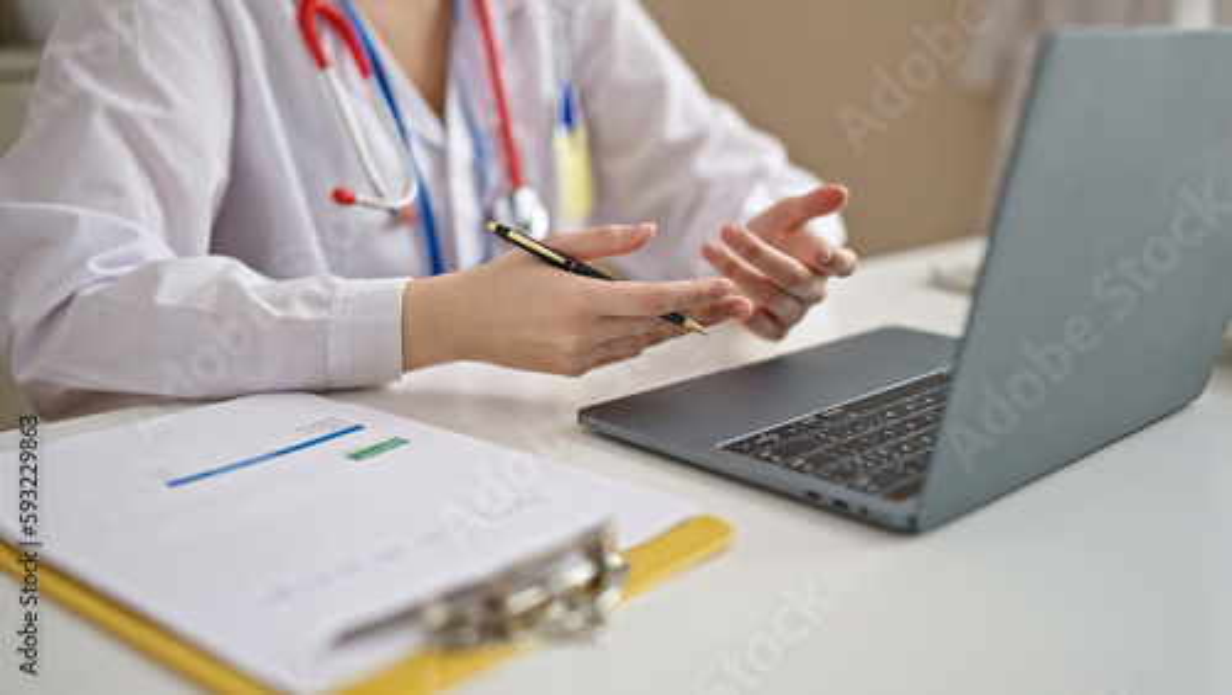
[request] How wide do my fingers need to spread to hold the yellow object in pocket?
[reply] Roughly 0.027 m.
[request] Tell me how far it is between the pen near (575, 267) and the yellow object in pocket near (575, 171).
[reply] About 0.421 m.
[request] What's farther from the viewpoint: the yellow object in pocket or the metal clip near (535, 600)?
[reply] The yellow object in pocket lies farther out.
[request] How far does the camera sit from the pen?
[reply] 0.844 m or so.
